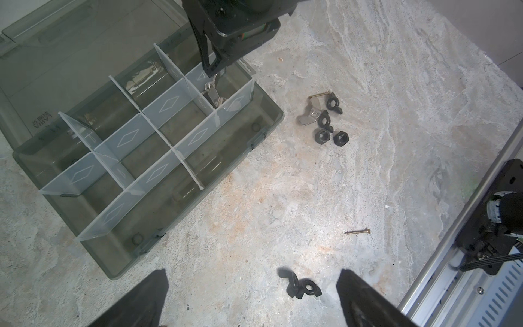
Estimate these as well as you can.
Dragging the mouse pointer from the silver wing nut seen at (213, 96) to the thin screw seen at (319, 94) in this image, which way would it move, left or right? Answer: Right.
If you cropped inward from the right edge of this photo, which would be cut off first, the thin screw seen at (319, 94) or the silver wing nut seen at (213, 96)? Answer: The thin screw.
